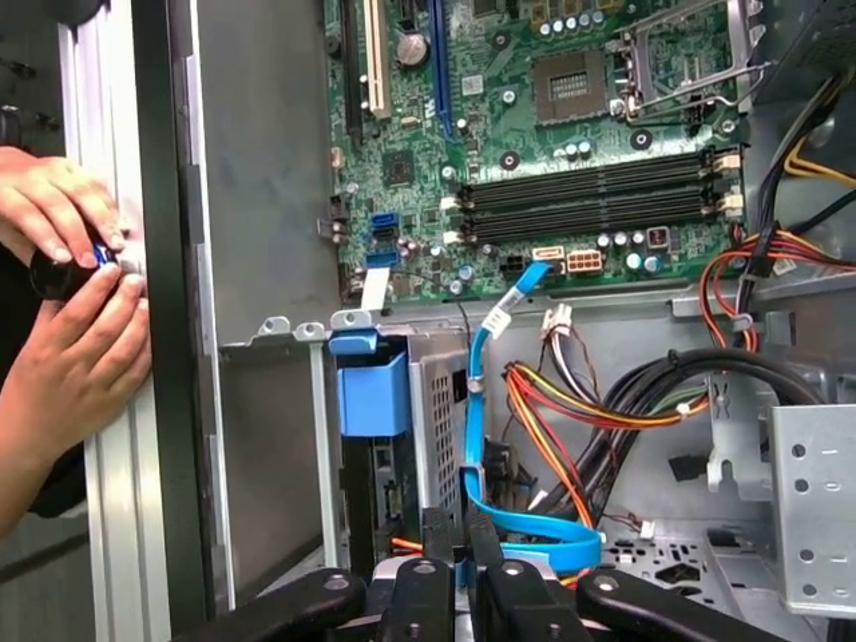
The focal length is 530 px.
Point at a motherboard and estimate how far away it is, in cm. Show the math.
Position in the image: (510, 133)
Endpoints: (332, 151), (740, 151)
Span in pixels = 740 - 332 = 408 px
Actual span ≈ 24.0 cm
Distance = focal length × actual span / span in pixels = 530 × 24.0 / 408 = 31.2 cm
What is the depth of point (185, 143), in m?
0.209
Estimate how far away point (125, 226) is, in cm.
43.1
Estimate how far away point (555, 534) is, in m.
0.179
